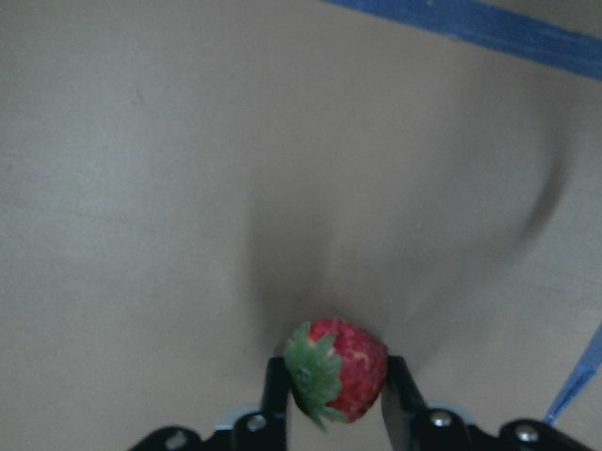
the strawberry at pixel column 335, row 362 width, estimated (mm): 31
